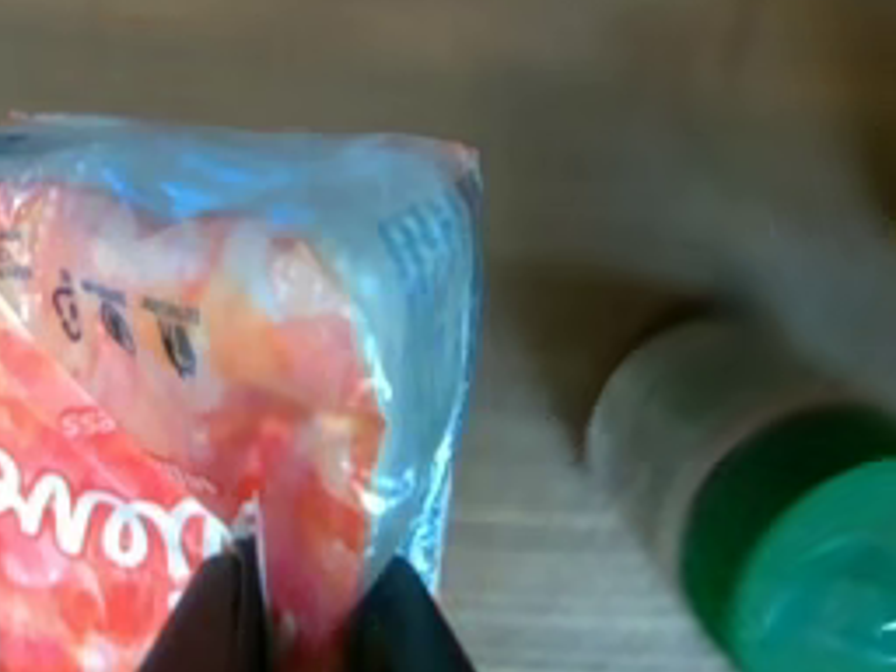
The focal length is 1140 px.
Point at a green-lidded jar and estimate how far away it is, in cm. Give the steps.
Pixel: (831, 533)
Endpoints: (717, 645), (877, 406)
Span in the image = √((877 - 717)² + (645 - 406)²) = 288 px
True span ≈ 6.1 cm
Depth = focal length · true span / span in the image = 1140 · 6.1 / 288 = 24.1 cm
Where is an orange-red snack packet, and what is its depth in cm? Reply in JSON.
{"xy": [187, 295], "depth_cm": 8.4}
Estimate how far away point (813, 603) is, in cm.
22.7
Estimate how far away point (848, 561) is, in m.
0.23
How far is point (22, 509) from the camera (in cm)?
11.0
